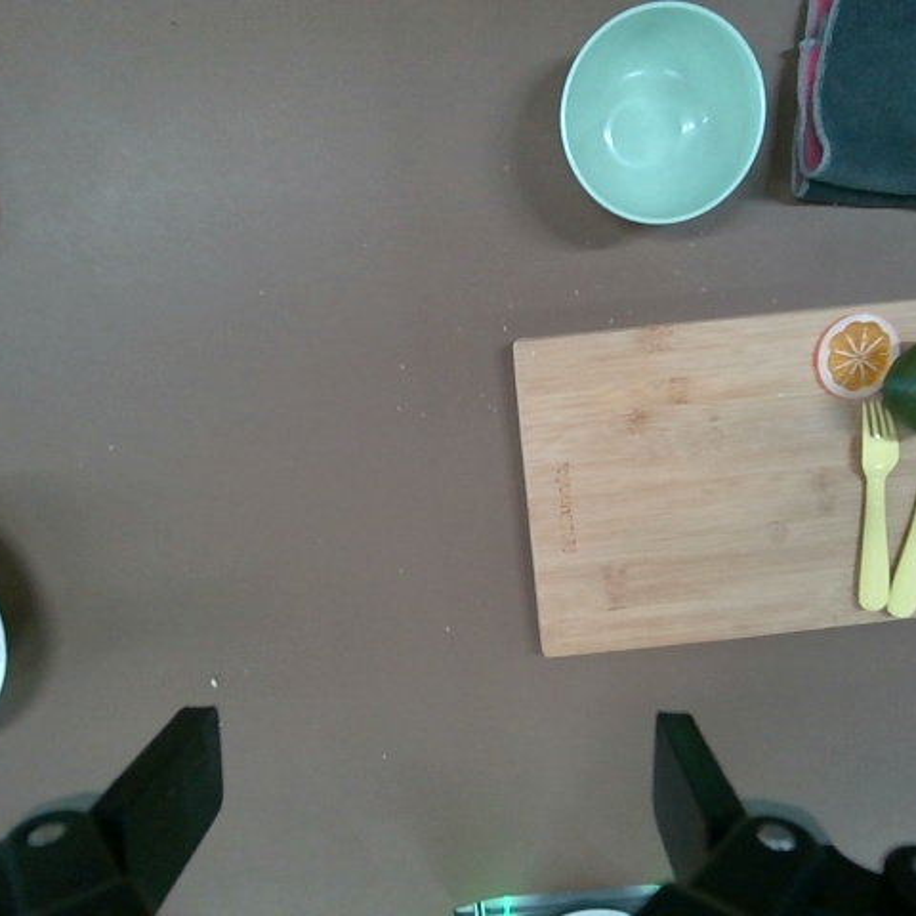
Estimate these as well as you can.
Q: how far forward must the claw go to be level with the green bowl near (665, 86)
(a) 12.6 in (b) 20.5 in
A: a
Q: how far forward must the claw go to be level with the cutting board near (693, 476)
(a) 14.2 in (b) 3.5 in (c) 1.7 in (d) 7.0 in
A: a
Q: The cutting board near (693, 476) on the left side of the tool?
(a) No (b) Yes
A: a
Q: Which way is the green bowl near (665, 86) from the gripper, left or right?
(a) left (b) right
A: b
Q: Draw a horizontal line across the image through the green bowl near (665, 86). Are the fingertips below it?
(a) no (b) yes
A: b
